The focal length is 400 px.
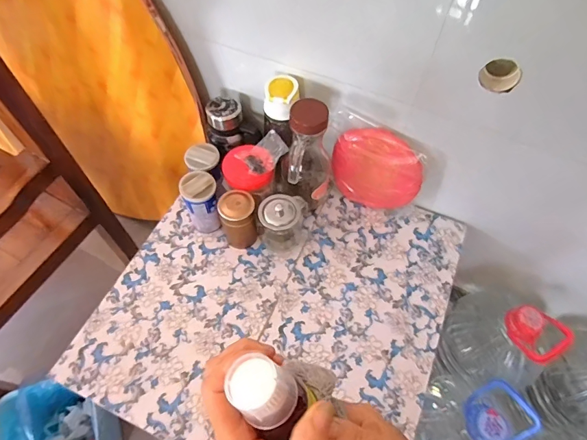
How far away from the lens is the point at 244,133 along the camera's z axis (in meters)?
0.80

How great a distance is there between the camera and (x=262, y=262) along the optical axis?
0.78 meters

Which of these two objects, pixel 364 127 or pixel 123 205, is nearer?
pixel 364 127

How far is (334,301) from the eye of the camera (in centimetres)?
73.6

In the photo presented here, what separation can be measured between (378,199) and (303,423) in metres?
0.62

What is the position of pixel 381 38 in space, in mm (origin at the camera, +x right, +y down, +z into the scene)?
(134, -276, 602)

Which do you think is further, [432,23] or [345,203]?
[345,203]

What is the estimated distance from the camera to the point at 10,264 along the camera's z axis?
90.5 centimetres

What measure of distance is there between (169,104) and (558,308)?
3.260 ft

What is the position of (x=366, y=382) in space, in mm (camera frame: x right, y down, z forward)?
(123, 272, 665)

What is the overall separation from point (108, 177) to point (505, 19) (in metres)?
1.14

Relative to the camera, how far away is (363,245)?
0.80 metres

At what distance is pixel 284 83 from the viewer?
27.02 inches

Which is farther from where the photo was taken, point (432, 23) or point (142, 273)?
point (142, 273)

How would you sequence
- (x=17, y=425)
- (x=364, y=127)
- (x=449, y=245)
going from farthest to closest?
(x=17, y=425) > (x=449, y=245) > (x=364, y=127)

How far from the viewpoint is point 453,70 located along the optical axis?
0.63 m

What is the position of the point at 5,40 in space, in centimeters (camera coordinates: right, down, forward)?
(-64.9, -40.5, 89.2)

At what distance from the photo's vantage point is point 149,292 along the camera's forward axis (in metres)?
0.74

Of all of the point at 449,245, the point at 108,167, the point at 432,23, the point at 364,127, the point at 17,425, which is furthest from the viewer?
the point at 108,167

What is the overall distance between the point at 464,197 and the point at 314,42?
1.355 ft

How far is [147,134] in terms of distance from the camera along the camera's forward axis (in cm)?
96.0

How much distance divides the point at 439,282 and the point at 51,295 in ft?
5.34

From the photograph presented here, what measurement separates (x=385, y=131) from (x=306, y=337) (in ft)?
1.29
